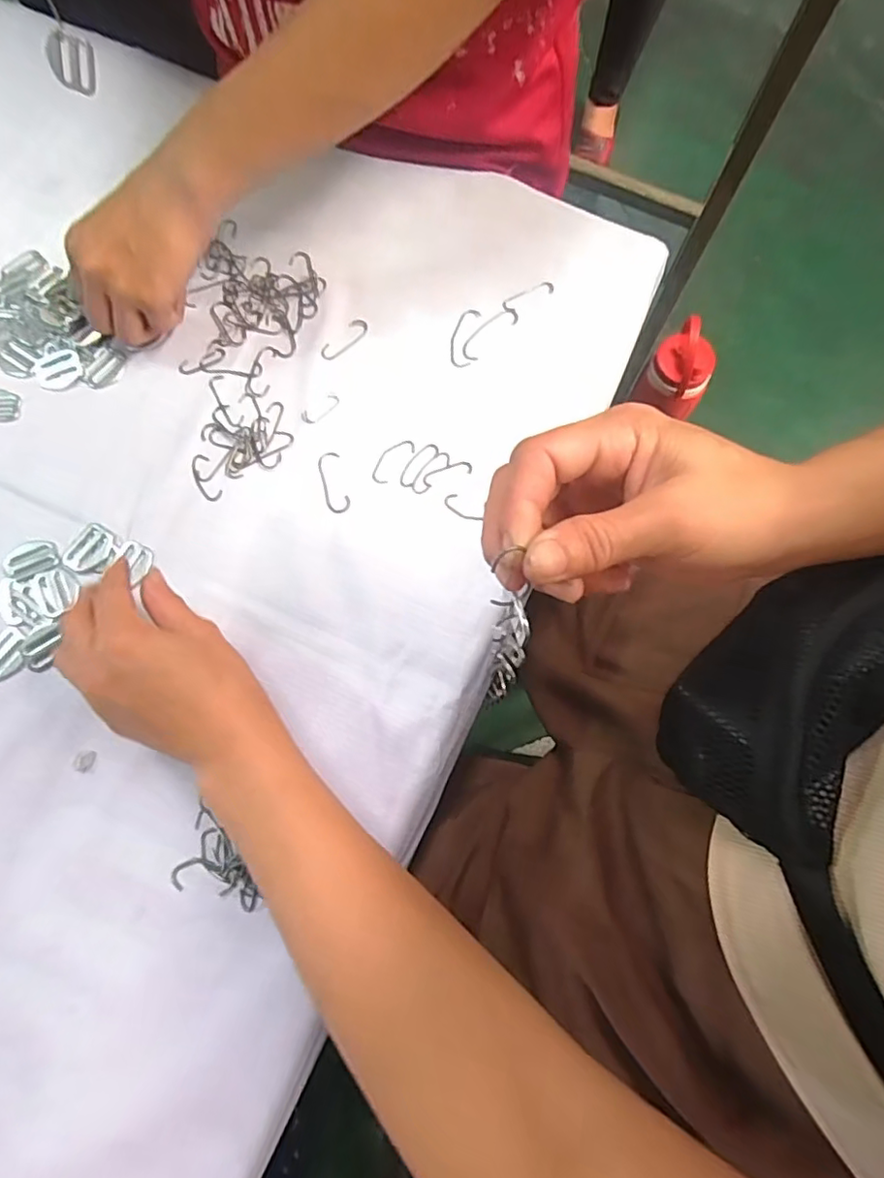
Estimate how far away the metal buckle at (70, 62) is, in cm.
34.2
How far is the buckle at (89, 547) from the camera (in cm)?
37.7
